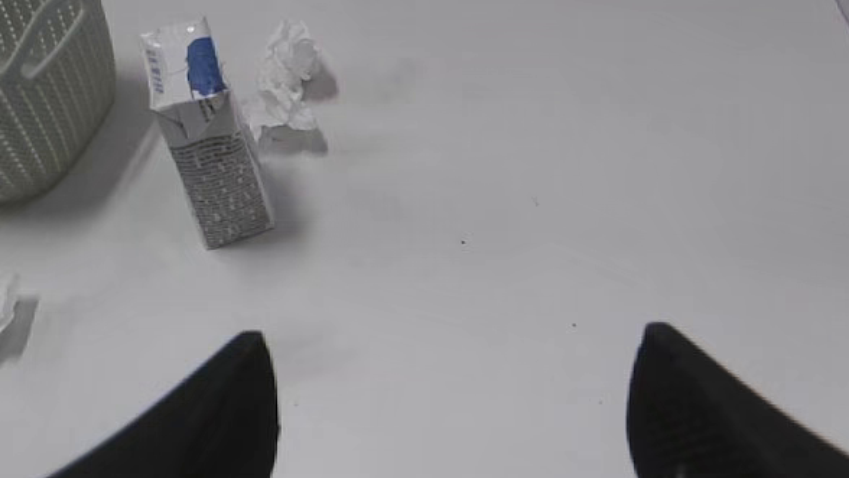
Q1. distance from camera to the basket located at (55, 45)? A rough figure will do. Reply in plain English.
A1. Looks like 39 cm.

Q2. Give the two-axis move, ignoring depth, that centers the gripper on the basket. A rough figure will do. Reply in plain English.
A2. Translate 21 cm to the left and 1 cm up.

